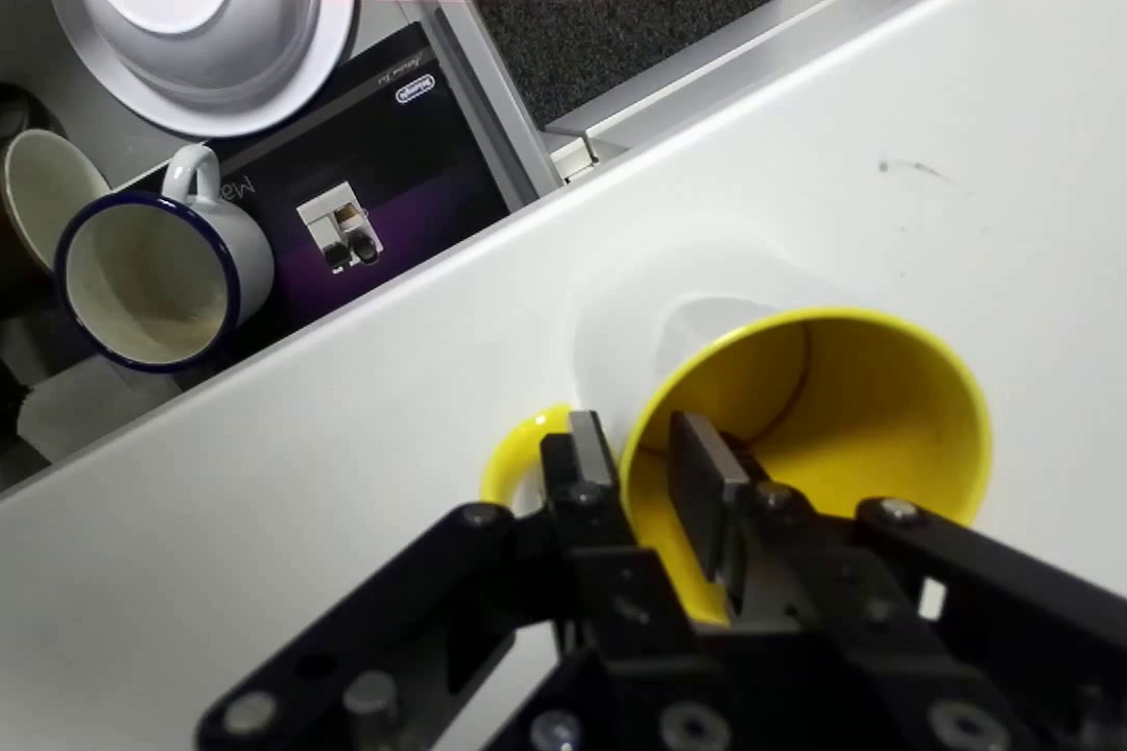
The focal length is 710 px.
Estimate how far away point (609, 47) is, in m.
1.05
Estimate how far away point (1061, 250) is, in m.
0.23
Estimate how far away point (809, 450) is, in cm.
22.2
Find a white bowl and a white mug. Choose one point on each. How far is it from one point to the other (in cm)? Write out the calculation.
White bowl: at (213, 50), depth ≈ 36.4 cm
White mug: at (167, 267), depth ≈ 43.2 cm
Gap across the image ≈ 11.4 cm
Depth gap = 43.2 - 36.4 = 6.8 cm
Total distance = √(gap across the image² + depth gap²) = √(11.4² + 6.8²) = 13.3 cm
